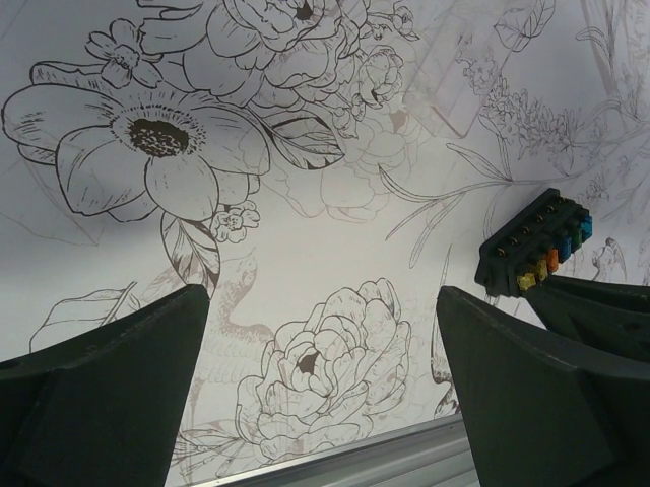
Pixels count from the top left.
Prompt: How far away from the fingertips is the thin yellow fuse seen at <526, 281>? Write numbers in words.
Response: Twenty centimetres.

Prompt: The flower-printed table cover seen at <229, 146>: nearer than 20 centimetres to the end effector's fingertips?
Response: Yes.

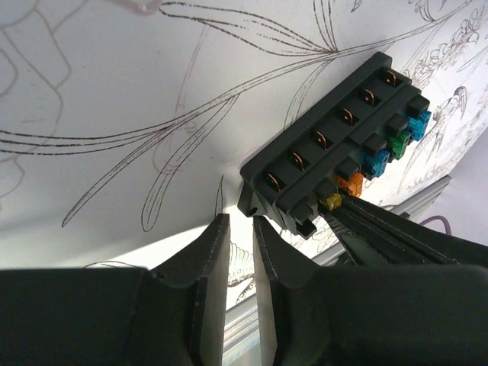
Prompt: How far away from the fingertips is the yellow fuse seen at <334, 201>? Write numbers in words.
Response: Five centimetres.

